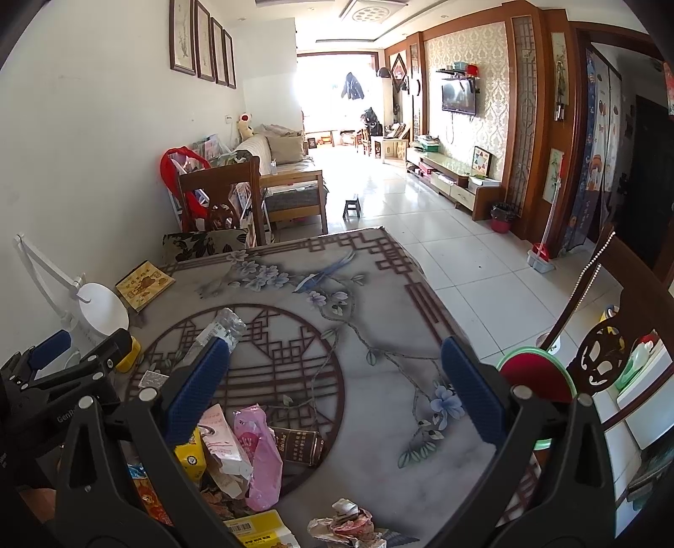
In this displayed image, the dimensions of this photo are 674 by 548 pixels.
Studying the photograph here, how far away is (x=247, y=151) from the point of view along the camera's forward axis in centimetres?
190.5

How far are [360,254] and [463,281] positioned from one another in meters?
1.294

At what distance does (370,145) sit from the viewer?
14.957ft

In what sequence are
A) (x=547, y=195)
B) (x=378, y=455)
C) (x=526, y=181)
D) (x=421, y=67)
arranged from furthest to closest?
(x=421, y=67) → (x=526, y=181) → (x=547, y=195) → (x=378, y=455)

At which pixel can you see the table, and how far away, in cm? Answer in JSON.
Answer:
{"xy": [379, 320], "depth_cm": 48.3}

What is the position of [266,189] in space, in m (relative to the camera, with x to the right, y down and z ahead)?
(-0.529, -0.575, 1.903)

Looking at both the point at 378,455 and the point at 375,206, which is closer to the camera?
the point at 378,455

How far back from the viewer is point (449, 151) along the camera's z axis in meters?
3.120

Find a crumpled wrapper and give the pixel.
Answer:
(346, 524)

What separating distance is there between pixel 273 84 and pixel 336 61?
2025mm

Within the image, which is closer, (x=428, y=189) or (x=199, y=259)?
(x=199, y=259)

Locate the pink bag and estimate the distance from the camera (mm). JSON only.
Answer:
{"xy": [259, 455], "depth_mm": 252}

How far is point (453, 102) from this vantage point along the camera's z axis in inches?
100.41

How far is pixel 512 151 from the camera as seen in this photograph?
6.149 ft

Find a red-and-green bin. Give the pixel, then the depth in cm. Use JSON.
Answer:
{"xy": [535, 374], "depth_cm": 43.7}

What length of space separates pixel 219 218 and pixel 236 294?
0.621 metres

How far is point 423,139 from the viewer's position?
3397 mm

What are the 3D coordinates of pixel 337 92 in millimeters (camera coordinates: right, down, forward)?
(46, -3373, 4284)

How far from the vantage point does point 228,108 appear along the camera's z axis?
220.9 centimetres

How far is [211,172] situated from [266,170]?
1.321 m

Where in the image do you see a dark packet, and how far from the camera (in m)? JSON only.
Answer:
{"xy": [299, 444], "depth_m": 0.272}

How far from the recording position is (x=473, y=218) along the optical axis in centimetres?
237.6
